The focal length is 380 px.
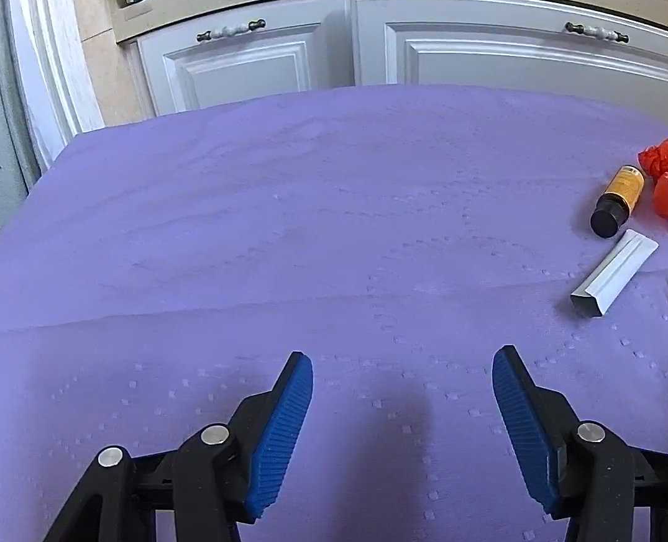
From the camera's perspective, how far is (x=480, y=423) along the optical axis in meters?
0.126

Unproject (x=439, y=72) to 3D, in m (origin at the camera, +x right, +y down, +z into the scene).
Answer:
(0.152, -0.307, 0.514)

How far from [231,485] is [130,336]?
142 millimetres

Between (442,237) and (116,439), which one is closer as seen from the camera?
(116,439)

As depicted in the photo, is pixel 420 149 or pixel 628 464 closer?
pixel 628 464

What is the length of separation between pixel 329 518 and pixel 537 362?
0.337 feet

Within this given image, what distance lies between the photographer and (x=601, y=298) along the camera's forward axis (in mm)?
139

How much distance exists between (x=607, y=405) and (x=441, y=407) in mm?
70

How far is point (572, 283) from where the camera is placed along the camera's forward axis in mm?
165

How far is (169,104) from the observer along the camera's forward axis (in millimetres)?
612

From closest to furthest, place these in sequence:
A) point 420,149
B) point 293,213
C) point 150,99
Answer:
point 293,213, point 420,149, point 150,99

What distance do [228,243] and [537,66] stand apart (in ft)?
1.809

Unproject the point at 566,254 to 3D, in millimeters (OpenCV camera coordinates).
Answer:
(125, -9, 180)

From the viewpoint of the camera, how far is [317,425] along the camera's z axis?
0.448ft

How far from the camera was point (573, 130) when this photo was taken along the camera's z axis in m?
0.283

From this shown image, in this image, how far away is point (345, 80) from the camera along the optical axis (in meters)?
0.570

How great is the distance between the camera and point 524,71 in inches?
19.22

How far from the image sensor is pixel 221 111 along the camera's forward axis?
1.228 ft

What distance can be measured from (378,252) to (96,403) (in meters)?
0.167

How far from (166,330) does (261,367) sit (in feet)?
0.194

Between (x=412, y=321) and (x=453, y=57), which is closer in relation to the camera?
(x=412, y=321)

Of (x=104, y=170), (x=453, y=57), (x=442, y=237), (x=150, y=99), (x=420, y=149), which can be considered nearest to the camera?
(x=442, y=237)

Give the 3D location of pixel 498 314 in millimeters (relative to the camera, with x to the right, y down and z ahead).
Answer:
(74, 20, 160)
